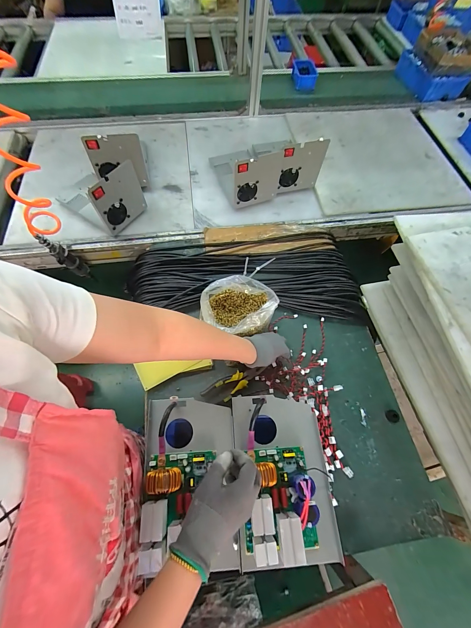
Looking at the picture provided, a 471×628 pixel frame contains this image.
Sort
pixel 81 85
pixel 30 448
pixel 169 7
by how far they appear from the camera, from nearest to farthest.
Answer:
pixel 30 448
pixel 81 85
pixel 169 7

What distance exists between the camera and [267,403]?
0.535 m

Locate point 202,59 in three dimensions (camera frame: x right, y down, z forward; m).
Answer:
(-0.228, -1.765, 1.763)

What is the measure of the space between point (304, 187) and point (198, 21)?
1542 millimetres

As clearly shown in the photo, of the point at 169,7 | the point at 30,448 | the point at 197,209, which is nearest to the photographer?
the point at 30,448

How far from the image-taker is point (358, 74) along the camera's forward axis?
1266mm

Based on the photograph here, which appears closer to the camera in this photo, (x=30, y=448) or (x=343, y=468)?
(x=30, y=448)

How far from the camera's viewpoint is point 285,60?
205.3 centimetres

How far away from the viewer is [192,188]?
2.982 ft

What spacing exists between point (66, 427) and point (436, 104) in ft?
5.851

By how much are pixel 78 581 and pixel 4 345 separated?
0.181m

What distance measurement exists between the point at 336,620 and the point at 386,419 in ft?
1.202

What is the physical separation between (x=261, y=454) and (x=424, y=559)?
114.1cm

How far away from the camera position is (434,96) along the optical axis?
3.797 ft

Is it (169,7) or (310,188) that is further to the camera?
(169,7)

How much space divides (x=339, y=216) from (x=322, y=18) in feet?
5.434

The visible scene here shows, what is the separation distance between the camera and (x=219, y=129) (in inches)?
41.73

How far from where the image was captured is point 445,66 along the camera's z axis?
1.086 metres

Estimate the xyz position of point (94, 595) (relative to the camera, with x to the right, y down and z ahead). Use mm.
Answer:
(-112, 224, 203)

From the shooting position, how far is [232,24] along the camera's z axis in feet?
5.089

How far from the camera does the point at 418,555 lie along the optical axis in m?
1.025

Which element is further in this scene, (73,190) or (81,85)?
(81,85)

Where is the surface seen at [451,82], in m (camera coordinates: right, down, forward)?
(0.942, -1.008, 1.110)
